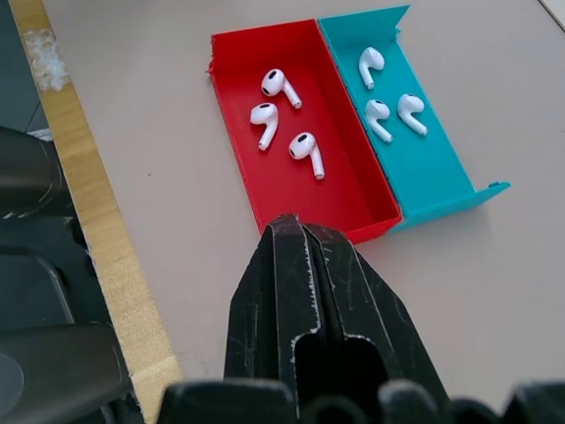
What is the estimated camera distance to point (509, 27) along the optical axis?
324mm

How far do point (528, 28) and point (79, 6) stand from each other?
360mm

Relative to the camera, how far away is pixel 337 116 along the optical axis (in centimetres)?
25.7

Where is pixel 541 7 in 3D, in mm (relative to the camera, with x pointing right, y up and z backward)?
(226, 178, -337)

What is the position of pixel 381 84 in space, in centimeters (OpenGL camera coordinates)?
(7.2, 9.4, -28.4)

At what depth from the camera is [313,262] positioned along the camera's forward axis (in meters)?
0.072

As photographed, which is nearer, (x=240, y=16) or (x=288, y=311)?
(x=288, y=311)

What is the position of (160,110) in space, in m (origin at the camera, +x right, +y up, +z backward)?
(-0.083, 0.069, -0.257)

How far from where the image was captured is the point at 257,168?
248 millimetres

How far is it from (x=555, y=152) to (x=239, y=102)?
0.762ft

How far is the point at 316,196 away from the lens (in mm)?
245

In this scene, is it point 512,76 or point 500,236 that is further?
point 512,76

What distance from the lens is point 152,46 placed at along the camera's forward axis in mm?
274

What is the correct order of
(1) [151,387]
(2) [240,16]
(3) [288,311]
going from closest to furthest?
1. (3) [288,311]
2. (1) [151,387]
3. (2) [240,16]

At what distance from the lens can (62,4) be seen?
27.6 cm

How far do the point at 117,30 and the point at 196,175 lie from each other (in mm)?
130

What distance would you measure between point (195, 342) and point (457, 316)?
15.4 cm

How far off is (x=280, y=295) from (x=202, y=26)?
0.276 m

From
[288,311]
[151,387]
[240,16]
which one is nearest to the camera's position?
[288,311]

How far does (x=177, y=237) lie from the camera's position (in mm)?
230

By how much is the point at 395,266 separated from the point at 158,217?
0.486 ft

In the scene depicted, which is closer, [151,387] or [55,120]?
[151,387]

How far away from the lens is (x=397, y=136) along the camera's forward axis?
270 millimetres
